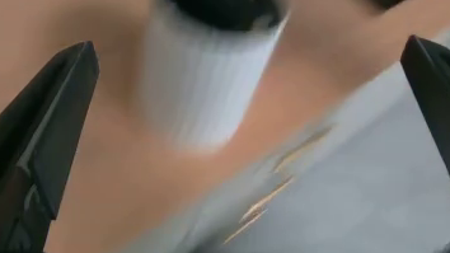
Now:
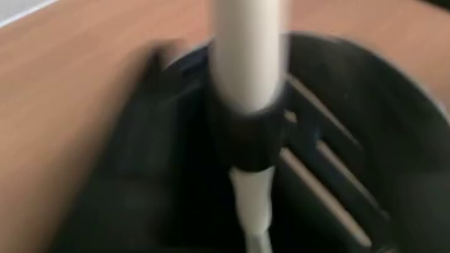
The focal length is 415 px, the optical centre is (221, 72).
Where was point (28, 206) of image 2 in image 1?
[60, 48]
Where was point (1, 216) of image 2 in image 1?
[43, 50]
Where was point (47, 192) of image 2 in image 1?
[73, 43]
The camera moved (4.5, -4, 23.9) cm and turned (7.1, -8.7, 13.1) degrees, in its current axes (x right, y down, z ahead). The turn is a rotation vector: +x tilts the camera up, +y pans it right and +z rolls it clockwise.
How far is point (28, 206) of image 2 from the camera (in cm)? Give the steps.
Match in image 1: (60, 48)
Lens distortion: small
Corrected for the turn = (60, 48) rotated by (-7.1, 8.7, -13.1) degrees = (132, 128)
Disparity in x = 132 − 28 = 104 px
Pixels from centre = 132 − 221 = -89 px
Depth = (focal length × move right − pixels from centre × move ahead) / disparity = (415 × 4.5 − (-89) × 23.9) / 104 = (1867.5 − (-2127.1)) / 104 = 3994.6 / 104 = 38.4 cm
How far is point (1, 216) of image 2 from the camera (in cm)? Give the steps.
Match in image 1: (43, 50)
Lens distortion: small
Corrected for the turn = (43, 50) rotated by (-7.1, 8.7, -13.1) degrees = (118, 133)
Disparity in x = 118 − 1 = 117 px
Pixels from centre = 118 − 221 = -103 px
Depth = (focal length × move right − pixels from centre × move ahead) / disparity = (415 × 4.5 − (-103) × 23.9) / 117 = (1867.5 − (-2461.7)) / 117 = 4329.2 / 117 = 37.0 cm
